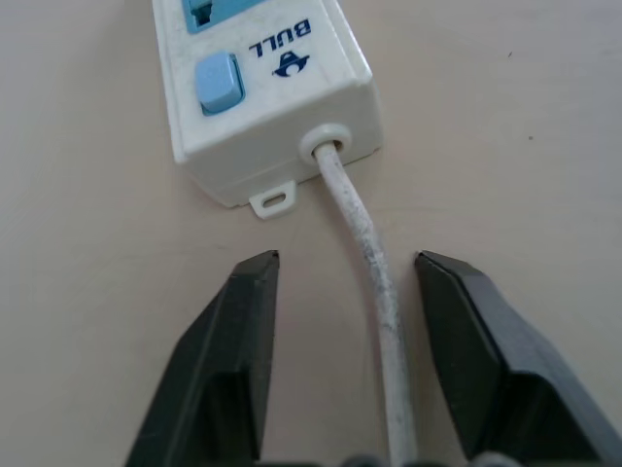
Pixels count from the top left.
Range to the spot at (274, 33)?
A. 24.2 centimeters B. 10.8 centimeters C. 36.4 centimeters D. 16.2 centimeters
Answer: B
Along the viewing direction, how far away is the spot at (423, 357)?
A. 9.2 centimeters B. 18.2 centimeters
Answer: A
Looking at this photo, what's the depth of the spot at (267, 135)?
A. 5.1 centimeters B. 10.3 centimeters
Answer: B
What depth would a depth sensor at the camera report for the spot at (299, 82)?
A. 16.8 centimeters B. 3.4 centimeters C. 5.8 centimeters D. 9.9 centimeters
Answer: D
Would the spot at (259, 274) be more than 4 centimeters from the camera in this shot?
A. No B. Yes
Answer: B
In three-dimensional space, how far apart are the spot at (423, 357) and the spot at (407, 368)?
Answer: 0.5 centimeters
